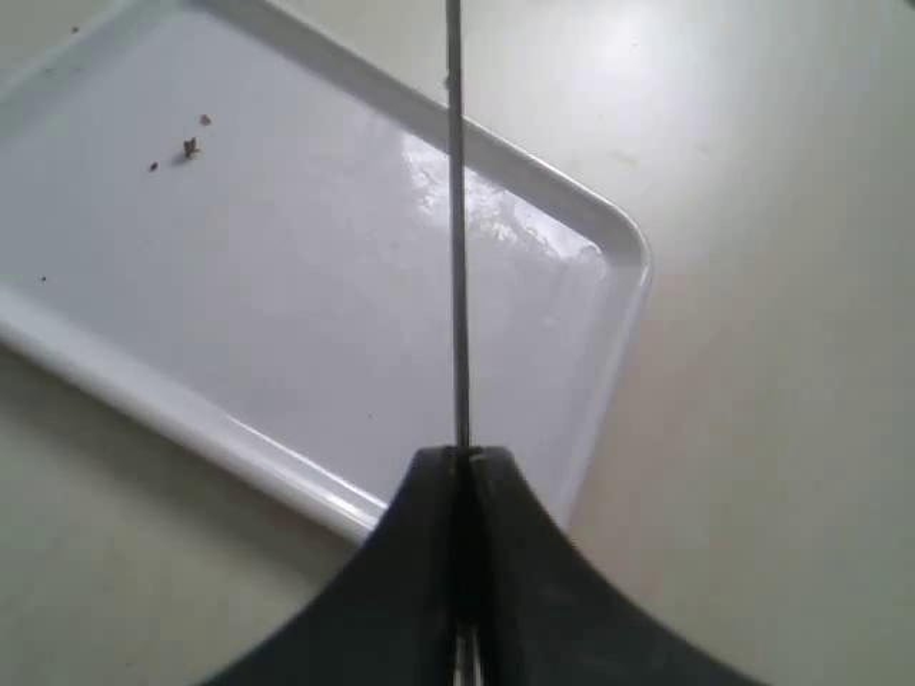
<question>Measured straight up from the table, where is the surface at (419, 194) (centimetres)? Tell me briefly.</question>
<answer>Its height is 0.0 centimeters.</answer>
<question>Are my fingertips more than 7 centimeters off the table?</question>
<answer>Yes</answer>
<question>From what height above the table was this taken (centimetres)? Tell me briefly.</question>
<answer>The camera is at 24.1 centimeters.</answer>
